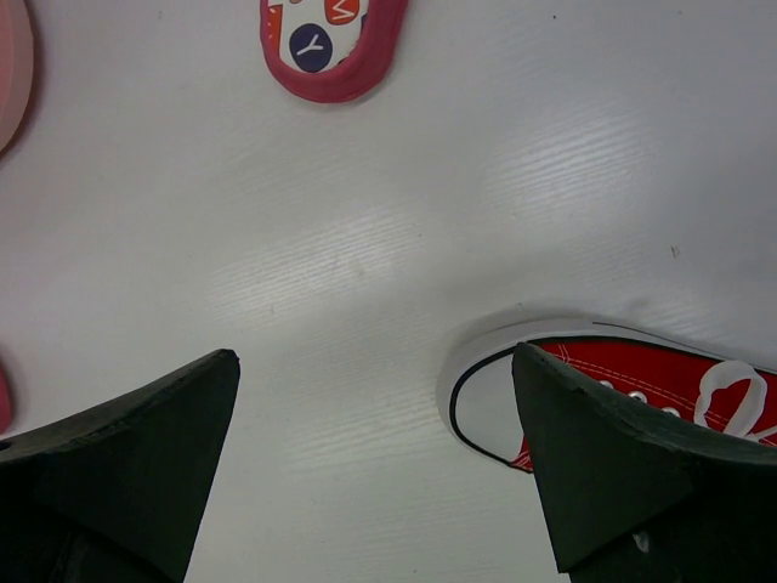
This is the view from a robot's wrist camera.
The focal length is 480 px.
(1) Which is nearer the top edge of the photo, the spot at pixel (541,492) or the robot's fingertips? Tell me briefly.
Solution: The robot's fingertips are closer to the top edge than the spot at pixel (541,492).
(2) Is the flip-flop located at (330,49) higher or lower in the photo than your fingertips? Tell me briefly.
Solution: In the photo, the flip-flop located at (330,49) appears higher than the fingertips.
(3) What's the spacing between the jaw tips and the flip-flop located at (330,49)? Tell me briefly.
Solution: Approximately 0.194 m.
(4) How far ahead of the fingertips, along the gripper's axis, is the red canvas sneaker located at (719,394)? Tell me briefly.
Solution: 0.024 m ahead.
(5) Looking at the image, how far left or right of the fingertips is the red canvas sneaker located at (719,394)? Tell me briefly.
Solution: 0.157 m right, approximately.
